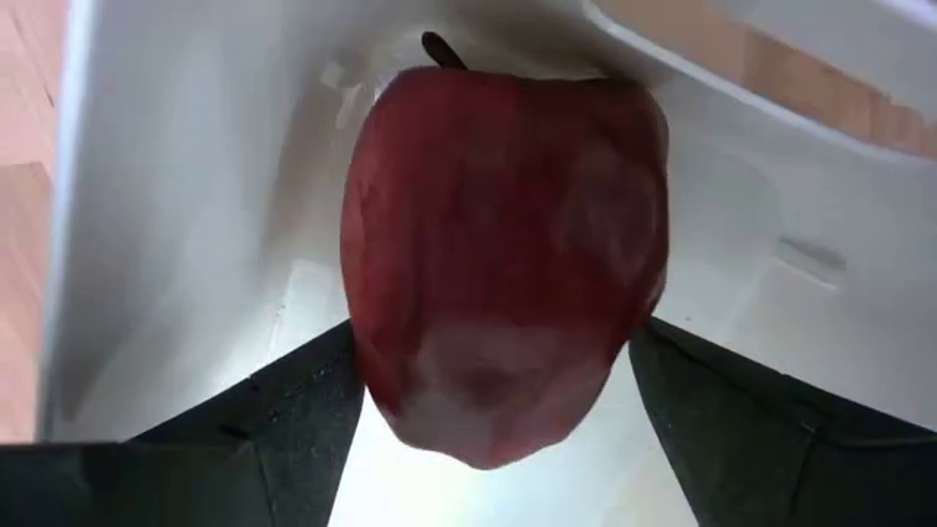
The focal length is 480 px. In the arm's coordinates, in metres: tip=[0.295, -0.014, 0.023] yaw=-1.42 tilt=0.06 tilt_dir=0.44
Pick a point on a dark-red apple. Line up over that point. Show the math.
Dark-red apple: at (504, 264)
Where the gripper would land: (510, 341)
Gap right in the image ≈ -0.003 m
Gap up in the image ≈ 0.025 m
Image right, in the arm's axes = (cos(yaw), sin(yaw)) = (cos(-1.42), sin(-1.42)) = (0.150, -0.989)
Image up, in the arm's axes = (-sin(yaw), cos(yaw)) = (0.989, 0.150)
Move = gap right × image right + gap up × image up = -0.003 × (0.150, -0.989) + 0.025 × (0.989, 0.150) = (0.024, 0.007) m
Goal = tip + move = (0.295, -0.014) + (0.024, 0.007) = (0.319, -0.007) m
Distance to move = √(0.024² + 0.007²) = 0.025 m
Lined up before the move (within 0.02 m)? 0.025 ≥ 0.02, so no
